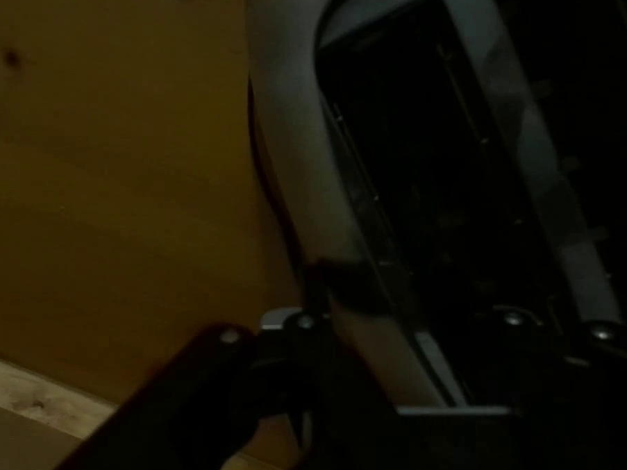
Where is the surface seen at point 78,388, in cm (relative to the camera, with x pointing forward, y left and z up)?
(35.6, 16.8, -10.9)

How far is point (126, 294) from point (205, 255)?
0.06 m

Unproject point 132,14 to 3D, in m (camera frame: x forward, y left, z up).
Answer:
(0.308, 0.111, 0.135)

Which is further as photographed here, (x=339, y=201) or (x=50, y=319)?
(x=50, y=319)

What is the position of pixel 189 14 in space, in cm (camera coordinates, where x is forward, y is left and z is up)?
(30.7, 7.5, 13.4)

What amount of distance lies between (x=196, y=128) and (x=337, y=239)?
202mm

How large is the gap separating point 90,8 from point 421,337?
287mm

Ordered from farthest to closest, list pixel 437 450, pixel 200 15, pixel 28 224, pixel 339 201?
pixel 28 224
pixel 200 15
pixel 339 201
pixel 437 450

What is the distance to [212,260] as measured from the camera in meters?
0.33

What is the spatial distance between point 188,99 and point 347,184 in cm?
20.4

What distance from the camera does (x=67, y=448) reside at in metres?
0.32

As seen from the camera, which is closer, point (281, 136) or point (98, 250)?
point (281, 136)

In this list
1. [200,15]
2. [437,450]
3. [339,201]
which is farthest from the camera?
[200,15]

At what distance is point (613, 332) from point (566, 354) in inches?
0.50

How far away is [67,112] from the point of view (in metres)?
0.32

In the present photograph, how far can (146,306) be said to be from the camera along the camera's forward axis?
34.2 centimetres

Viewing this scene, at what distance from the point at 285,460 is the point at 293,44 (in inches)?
11.65

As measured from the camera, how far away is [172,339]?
345mm

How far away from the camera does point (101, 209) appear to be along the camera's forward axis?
33.2 centimetres

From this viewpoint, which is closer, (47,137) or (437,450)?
(437,450)

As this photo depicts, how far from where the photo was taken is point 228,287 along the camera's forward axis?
33.6 cm

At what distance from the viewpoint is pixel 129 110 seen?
319 mm

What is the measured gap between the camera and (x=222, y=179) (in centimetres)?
32.4
